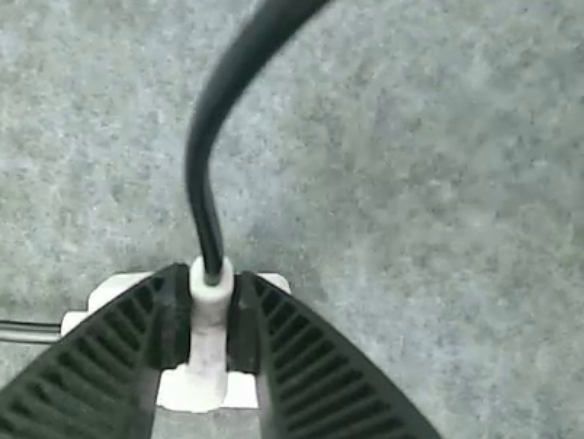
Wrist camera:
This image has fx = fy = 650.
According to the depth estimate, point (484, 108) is seven inches from the camera.
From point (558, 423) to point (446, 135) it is three inches.
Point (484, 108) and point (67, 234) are four inches apart.
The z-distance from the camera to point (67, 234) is seven inches.
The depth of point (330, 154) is seven inches.
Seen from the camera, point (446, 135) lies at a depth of seven inches.
